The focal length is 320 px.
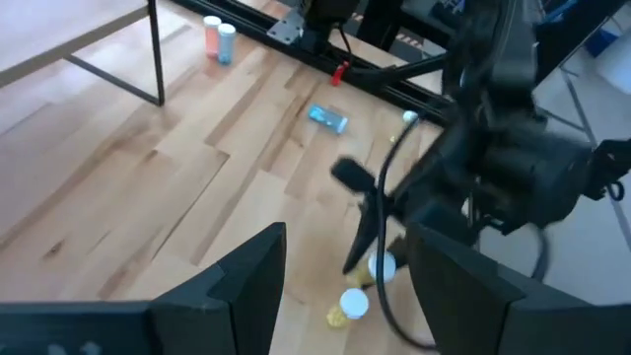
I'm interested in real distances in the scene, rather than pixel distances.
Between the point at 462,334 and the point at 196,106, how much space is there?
47.5 centimetres

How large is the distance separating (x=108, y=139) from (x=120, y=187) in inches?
3.02

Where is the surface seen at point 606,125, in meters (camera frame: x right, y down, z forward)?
(2.491, -0.473, 2.729)

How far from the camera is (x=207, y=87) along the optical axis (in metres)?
0.502

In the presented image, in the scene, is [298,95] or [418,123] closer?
[298,95]

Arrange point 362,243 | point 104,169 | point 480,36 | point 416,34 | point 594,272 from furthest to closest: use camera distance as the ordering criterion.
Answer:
point 594,272 > point 416,34 > point 104,169 > point 362,243 > point 480,36

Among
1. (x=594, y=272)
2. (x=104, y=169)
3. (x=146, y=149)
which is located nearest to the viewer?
(x=104, y=169)

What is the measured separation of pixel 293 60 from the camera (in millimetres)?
610

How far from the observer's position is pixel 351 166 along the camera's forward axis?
12.03 inches

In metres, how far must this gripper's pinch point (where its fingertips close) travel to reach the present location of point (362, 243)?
0.221

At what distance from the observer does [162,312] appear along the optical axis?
0.037 m

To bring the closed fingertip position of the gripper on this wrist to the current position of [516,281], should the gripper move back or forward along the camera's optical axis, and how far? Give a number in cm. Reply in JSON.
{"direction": "back", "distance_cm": 4.3}

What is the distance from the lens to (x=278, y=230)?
9.8 cm

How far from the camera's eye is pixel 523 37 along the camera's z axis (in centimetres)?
26.6

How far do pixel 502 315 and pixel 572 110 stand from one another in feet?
11.465

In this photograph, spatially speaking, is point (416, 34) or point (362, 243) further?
point (416, 34)

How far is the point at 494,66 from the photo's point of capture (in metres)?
0.265

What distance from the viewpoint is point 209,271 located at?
70 millimetres

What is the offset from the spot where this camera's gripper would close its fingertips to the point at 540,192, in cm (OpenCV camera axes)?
(15.9, -1.0, 13.1)

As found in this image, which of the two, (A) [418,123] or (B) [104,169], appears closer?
(B) [104,169]

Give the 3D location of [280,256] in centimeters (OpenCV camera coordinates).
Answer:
(-1.1, 2.2, 9.3)

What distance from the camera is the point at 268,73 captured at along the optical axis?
565mm

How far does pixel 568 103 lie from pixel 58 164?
3.563 metres

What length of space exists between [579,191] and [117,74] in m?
0.572

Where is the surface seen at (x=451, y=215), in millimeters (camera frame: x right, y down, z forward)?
(107, 28, 257)

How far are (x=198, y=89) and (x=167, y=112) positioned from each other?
70mm

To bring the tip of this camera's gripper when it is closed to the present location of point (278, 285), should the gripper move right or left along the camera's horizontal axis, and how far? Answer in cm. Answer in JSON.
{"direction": "left", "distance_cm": 2.2}
